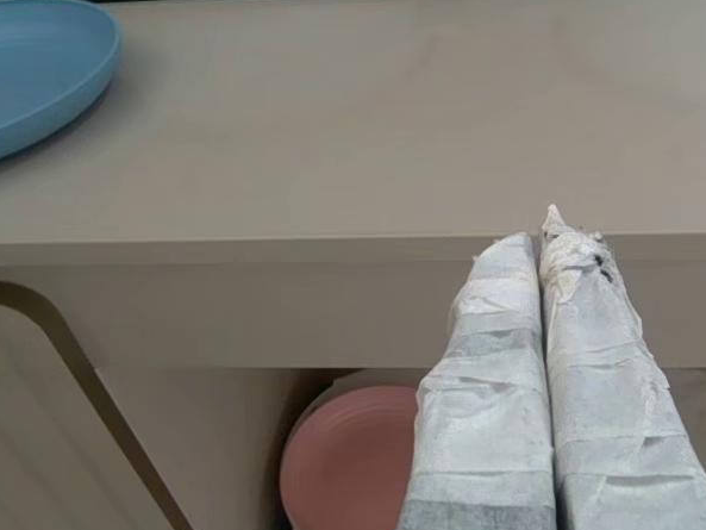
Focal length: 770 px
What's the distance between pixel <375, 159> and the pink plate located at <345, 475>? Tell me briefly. approx 44.2 cm
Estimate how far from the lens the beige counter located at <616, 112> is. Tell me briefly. Maybe 40.2 cm.
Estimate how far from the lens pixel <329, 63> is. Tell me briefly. Roughly 48.8 cm.
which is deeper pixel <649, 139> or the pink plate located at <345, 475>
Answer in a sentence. The more distant is the pink plate located at <345, 475>.
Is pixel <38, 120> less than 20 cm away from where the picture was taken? no
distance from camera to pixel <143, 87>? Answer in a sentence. The depth is 49.9 cm.
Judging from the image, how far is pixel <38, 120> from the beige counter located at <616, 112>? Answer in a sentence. I get 30.8 cm.
